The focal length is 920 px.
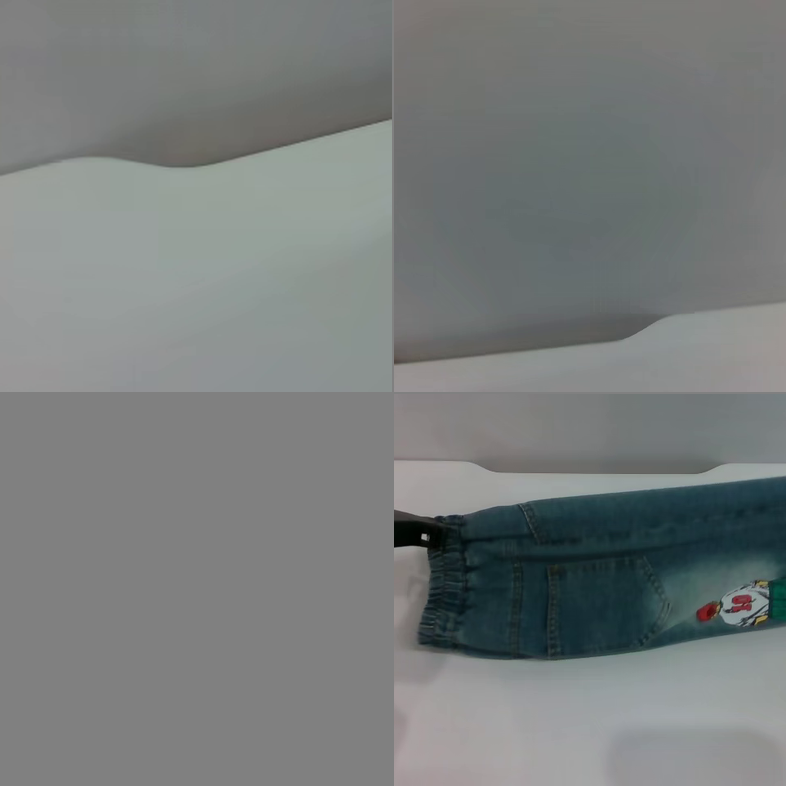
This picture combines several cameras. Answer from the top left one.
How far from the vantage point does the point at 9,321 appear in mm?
357

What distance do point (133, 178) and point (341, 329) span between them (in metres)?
0.115

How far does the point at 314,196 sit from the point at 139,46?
9.8cm

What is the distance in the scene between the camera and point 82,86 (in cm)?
39.2

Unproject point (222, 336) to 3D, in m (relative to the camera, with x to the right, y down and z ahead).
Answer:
(0.010, 0.052, 0.347)

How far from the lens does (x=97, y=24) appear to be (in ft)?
1.210

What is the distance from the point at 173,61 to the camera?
397 millimetres

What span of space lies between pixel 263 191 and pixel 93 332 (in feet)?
0.320

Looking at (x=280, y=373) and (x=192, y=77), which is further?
(x=192, y=77)

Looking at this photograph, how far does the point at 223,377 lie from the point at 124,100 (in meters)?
0.135

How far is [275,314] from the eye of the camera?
1.158 ft

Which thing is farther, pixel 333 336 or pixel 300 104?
pixel 300 104

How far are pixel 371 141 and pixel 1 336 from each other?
0.598 feet

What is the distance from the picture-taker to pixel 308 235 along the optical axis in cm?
37.8

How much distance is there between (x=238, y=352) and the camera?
1.124ft

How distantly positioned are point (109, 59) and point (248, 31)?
0.203ft

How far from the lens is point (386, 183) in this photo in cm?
39.6

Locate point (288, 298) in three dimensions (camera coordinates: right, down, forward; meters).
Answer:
(0.035, 0.039, 0.358)

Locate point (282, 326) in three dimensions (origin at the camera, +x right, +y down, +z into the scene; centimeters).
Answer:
(3.2, 4.9, 34.9)

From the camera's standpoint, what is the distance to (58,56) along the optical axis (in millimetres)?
375
